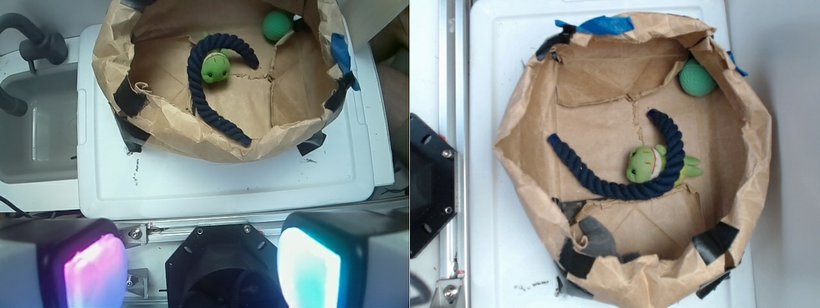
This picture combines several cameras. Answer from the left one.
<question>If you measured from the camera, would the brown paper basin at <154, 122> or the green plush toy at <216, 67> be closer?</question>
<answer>the brown paper basin</answer>
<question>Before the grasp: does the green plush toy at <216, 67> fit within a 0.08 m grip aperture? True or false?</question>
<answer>true</answer>
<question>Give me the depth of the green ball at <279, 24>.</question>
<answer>0.267 m</answer>
